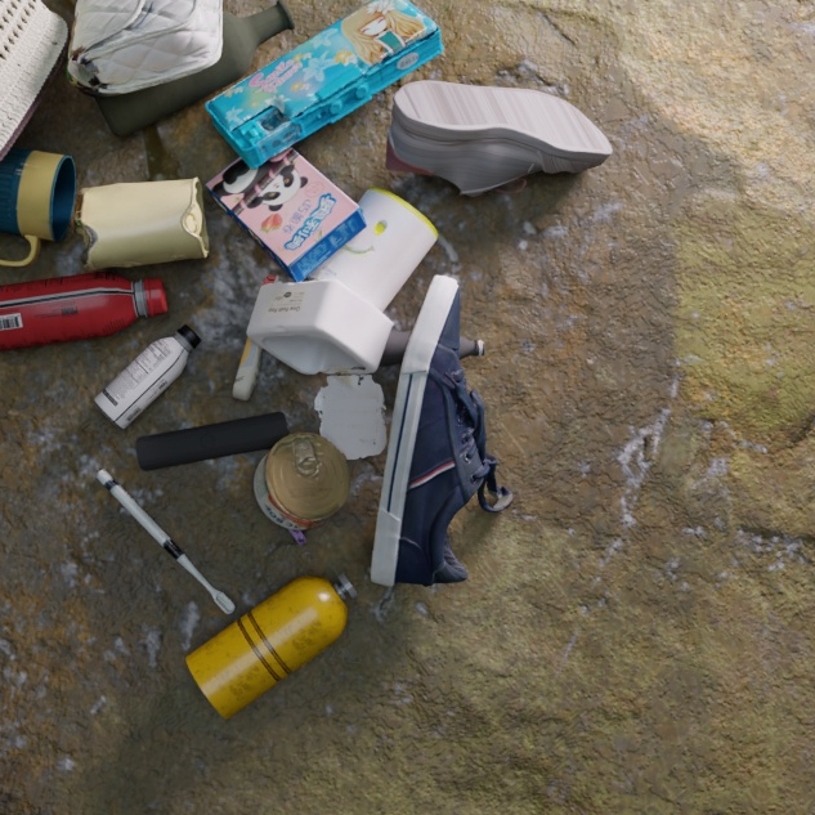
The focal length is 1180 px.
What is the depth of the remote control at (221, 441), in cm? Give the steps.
Edges: (135, 456), (288, 428)
Real span across the line of sight ≈ 15.0 cm
Span in pixels = √((288 - 135)² + (456 - 428)²) = 156 px
Depth = focal length × real span / span in pixels = 1180 × 15.0 / 156 = 113.5 cm
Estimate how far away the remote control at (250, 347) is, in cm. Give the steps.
Edges: (273, 274), (240, 401)
Real span across the line of sight ≈ 12.6 cm
Span in pixels = √((273 - 240)² + (401 - 274)²) = 131 px
Depth = focal length × real span / span in pixels = 1180 × 12.6 / 131 = 113.5 cm
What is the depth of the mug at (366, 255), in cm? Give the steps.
Edges: (408, 202), (352, 291)
Real span across the line of sight ≈ 10.1 cm
Span in pixels = √((408 - 352)² + (291 - 202)²) = 105 px
Depth = focal length × real span / span in pixels = 1180 × 10.1 / 105 = 113.5 cm
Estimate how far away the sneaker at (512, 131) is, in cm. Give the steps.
Edges: (387, 132), (612, 152)
Real span across the line of sight ≈ 22.1 cm
Span in pixels = √((612 - 387)² + (152 - 132)²) = 226 px
Depth = focal length × real span / span in pixels = 1180 × 22.1 / 226 = 115.4 cm
